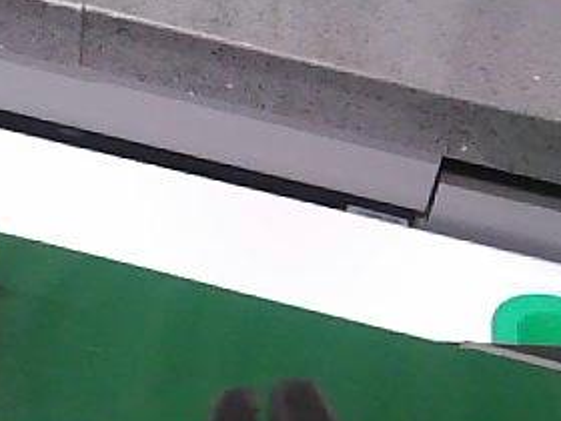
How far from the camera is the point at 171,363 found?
373mm

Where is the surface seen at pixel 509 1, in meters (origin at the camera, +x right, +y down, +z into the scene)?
(0.161, -0.147, 0.694)

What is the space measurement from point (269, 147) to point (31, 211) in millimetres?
146

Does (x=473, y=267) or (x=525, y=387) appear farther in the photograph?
(x=473, y=267)

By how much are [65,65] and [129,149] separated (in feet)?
0.22

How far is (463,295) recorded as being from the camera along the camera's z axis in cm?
55.9

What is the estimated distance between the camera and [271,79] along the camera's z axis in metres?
0.56

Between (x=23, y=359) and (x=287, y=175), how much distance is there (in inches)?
10.90

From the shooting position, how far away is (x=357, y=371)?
0.39 m

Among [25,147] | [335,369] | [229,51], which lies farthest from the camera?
[25,147]

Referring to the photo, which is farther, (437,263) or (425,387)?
(437,263)

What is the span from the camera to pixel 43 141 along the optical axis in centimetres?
61.0

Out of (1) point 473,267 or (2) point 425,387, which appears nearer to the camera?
(2) point 425,387

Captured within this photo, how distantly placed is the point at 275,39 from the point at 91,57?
10.8cm

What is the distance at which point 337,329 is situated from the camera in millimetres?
405

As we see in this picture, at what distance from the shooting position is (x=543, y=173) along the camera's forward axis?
56.5 centimetres

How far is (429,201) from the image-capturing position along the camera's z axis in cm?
60.8

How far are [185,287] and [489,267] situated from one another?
24.1 centimetres

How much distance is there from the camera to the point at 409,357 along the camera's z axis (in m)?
0.40

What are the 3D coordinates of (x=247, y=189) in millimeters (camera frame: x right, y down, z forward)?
(-20, -13, 609)

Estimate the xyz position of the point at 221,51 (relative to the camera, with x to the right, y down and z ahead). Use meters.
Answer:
(-0.034, -0.091, 0.558)

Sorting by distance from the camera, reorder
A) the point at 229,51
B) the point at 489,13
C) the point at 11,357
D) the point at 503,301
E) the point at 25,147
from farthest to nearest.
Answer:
the point at 489,13 > the point at 25,147 > the point at 229,51 > the point at 503,301 > the point at 11,357

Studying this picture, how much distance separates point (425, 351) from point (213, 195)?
229 millimetres
